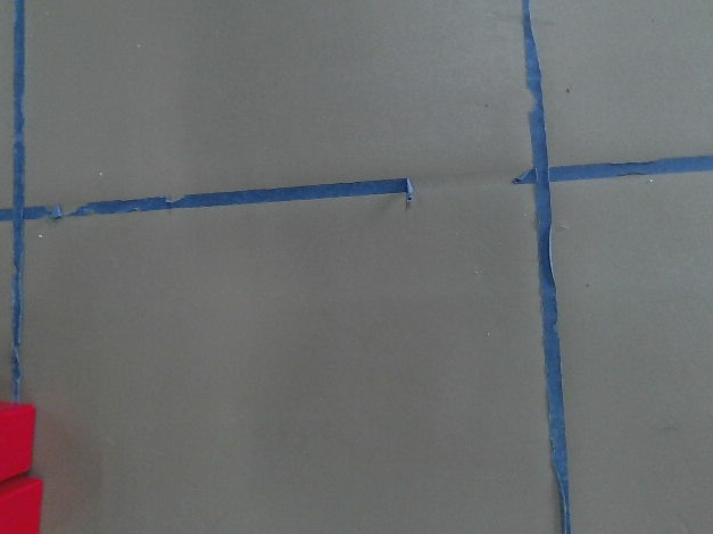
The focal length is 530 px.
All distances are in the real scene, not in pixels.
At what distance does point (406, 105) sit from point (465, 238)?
10.5 centimetres

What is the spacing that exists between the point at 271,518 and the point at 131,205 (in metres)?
0.251

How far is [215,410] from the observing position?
14.89 inches

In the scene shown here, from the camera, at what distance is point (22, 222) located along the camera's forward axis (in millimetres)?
411

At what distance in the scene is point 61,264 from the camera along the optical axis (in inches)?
15.90

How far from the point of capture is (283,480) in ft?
1.206

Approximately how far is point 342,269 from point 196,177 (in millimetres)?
132

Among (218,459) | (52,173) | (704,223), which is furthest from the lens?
(52,173)

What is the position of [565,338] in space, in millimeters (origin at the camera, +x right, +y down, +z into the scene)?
(139, 47, 348)

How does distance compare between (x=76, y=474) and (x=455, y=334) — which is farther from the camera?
(x=76, y=474)

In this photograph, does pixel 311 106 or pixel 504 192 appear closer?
pixel 504 192

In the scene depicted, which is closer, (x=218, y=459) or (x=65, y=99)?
(x=218, y=459)

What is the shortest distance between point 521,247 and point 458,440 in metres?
0.137

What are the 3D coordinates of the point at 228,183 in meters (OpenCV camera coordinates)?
(-0.095, -0.062, 0.390)

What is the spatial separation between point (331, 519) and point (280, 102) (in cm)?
29.9

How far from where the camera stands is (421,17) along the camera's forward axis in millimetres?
379

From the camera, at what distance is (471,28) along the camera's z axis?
37.3cm

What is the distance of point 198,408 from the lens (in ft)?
1.247

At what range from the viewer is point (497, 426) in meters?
0.350

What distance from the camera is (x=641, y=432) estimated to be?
1.108ft

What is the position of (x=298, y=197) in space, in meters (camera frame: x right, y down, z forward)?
(-0.042, -0.051, 0.382)

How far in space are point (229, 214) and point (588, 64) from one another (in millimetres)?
274

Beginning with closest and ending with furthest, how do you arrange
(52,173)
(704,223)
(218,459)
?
(704,223) → (218,459) → (52,173)
